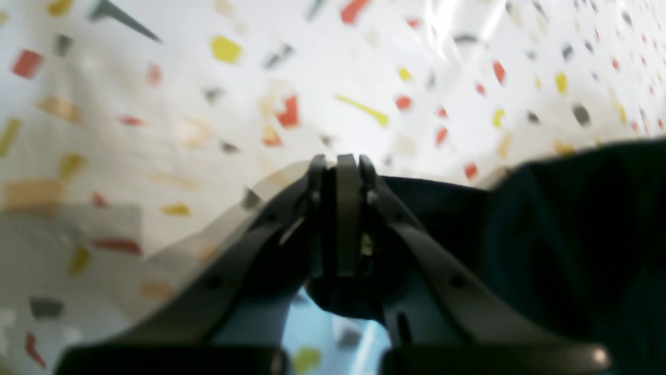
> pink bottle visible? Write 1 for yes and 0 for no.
0
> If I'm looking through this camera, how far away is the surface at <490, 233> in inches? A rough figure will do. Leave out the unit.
6
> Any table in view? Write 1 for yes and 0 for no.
1
